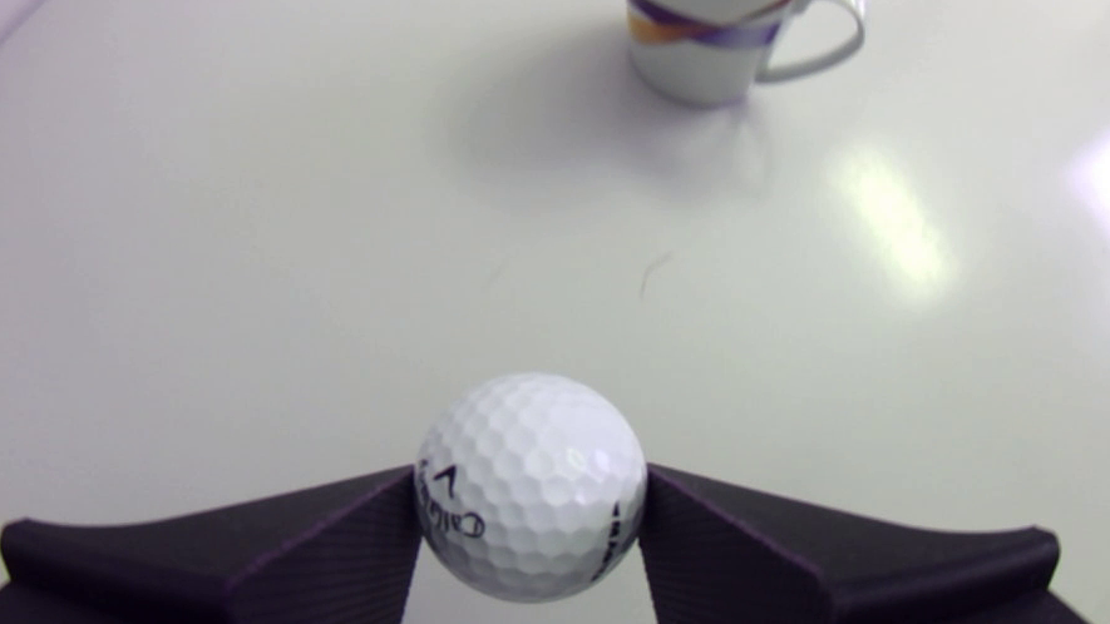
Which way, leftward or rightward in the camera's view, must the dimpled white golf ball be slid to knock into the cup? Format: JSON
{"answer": "rightward"}
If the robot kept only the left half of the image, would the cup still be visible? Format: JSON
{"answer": "no"}
